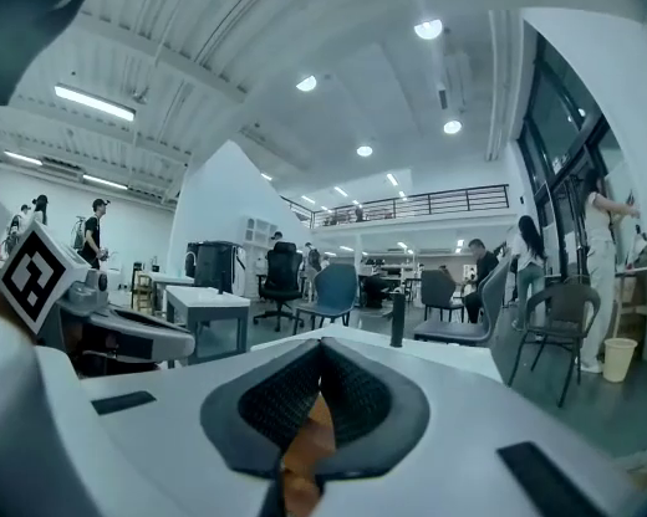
Question: Would the spot at pixel 164,123 be farther from the viewpoint than the spot at pixel 228,210? (yes/no)
Answer: No

Question: Range to the spot at pixel 431,118?
Answer: Around 4.01m

Question: The spot at pixel 228,210 to the spot at pixel 195,175, how far?
Answer: Around 0.94m

